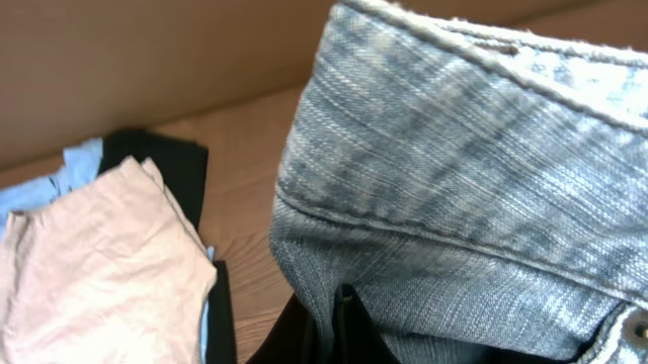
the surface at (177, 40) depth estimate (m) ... 0.433
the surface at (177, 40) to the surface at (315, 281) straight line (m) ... 0.453
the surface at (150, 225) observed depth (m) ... 0.520
